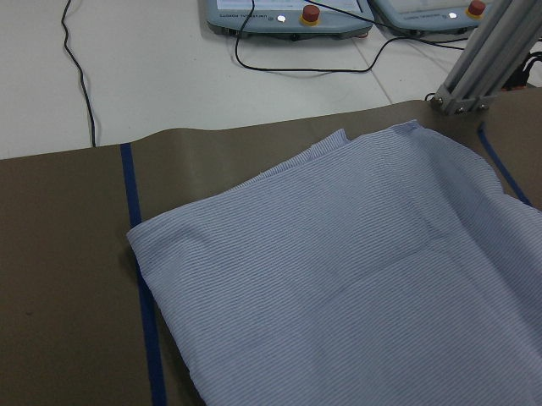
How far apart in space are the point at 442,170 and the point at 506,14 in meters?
0.158

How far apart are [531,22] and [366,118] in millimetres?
182

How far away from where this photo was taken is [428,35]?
750mm

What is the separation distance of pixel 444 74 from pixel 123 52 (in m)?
0.547

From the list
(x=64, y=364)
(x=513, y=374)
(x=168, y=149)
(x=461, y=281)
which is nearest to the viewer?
(x=64, y=364)

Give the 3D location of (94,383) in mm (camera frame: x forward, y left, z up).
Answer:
(281, 126, -128)

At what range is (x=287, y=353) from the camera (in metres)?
0.307

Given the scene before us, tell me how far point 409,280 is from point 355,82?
0.408 m

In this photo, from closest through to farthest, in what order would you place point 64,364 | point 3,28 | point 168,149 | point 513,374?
1. point 64,364
2. point 513,374
3. point 168,149
4. point 3,28

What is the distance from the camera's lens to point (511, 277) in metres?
0.369

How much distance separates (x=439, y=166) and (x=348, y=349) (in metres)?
0.231

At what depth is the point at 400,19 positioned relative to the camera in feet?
2.353

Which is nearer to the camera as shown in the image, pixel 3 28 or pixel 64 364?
pixel 64 364

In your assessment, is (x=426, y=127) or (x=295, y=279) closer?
(x=295, y=279)

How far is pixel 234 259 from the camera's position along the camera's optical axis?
342 millimetres

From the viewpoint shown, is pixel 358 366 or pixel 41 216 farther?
pixel 41 216

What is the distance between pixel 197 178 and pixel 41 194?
140 mm

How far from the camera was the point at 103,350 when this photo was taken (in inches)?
11.55

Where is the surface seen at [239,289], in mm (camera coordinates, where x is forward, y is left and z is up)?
(332, 27, -71)

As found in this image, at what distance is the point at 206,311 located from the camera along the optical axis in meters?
0.317

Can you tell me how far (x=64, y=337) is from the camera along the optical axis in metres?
0.295

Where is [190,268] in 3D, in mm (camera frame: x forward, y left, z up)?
(324, 67, -52)

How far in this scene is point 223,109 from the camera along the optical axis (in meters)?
0.588
